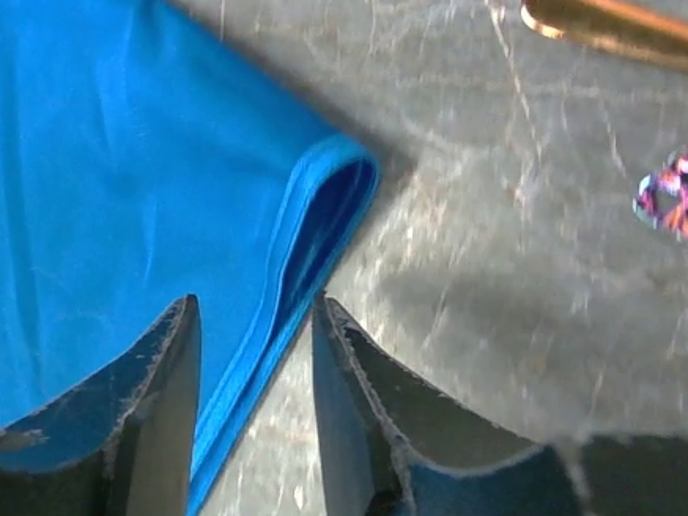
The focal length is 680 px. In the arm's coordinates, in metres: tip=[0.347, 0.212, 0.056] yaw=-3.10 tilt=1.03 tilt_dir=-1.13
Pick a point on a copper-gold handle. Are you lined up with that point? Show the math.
Copper-gold handle: pixel (573, 13)
Where the gripper would land if lowered straight down: (348, 298)
Offset right in the image ~ 0.059 m
Offset up in the image ~ 0.068 m
Image right, in the arm's axes = (cos(yaw), sin(yaw)) = (cos(-3.10), sin(-3.10)) = (-0.999, -0.042)
Image up, in the arm's axes = (-sin(yaw), cos(yaw)) = (0.042, -0.999)
Move = offset right * image right + offset up * image up = 0.059 * (-0.999, -0.042) + 0.068 * (0.042, -0.999) = (-0.056, -0.070) m
Goal = tip + move = (0.347, 0.212) + (-0.056, -0.070) = (0.291, 0.142) m
Distance to move = sqrt((-0.056)**2 + (-0.070)**2) = 0.090 m
Lined up (within 0.02 m)? 0.090 >= 0.02, so no
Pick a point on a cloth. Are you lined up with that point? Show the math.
Cloth: pixel (8, 161)
Where the gripper would land if lowered straight down: (348, 298)
Offset right in the image ~ -0.148 m
Offset up in the image ~ 0.047 m
Image right, in the arm's axes = (cos(yaw), sin(yaw)) = (cos(-3.10), sin(-3.10)) = (-0.999, -0.042)
Image up, in the arm's axes = (-sin(yaw), cos(yaw)) = (0.042, -0.999)
Move = offset right * image right + offset up * image up = -0.148 * (-0.999, -0.042) + 0.047 * (0.042, -0.999) = (0.150, -0.041) m
Goal = tip + move = (0.347, 0.212) + (0.150, -0.041) = (0.497, 0.171) m
Distance to move = sqrt(0.150**2 + (-0.041)**2) = 0.156 m
Lined up (within 0.02 m)? 0.156 >= 0.02, so no
